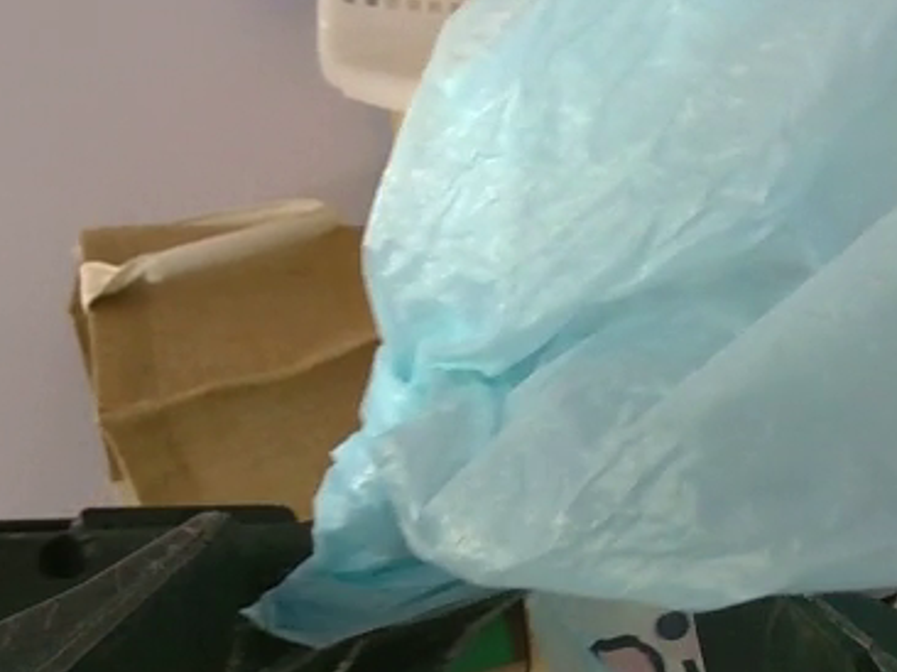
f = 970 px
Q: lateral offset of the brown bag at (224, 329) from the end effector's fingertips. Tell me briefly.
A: Maybe 12.5 centimetres left.
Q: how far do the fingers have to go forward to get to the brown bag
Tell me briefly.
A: Still 26.9 centimetres.
